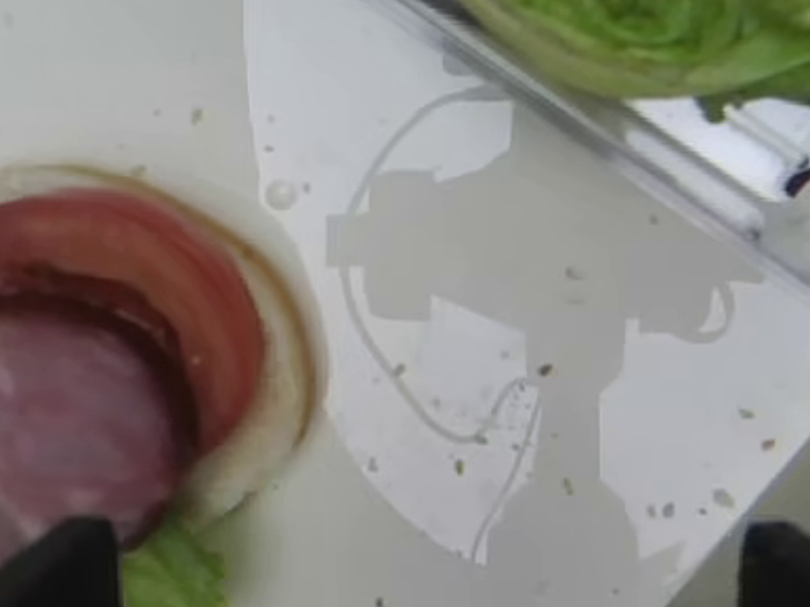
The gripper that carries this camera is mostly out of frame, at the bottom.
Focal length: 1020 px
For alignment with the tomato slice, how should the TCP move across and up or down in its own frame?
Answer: Left by 5.7 centimeters; up by 1.6 centimeters.
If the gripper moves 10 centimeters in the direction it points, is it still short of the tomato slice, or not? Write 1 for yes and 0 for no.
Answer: 0
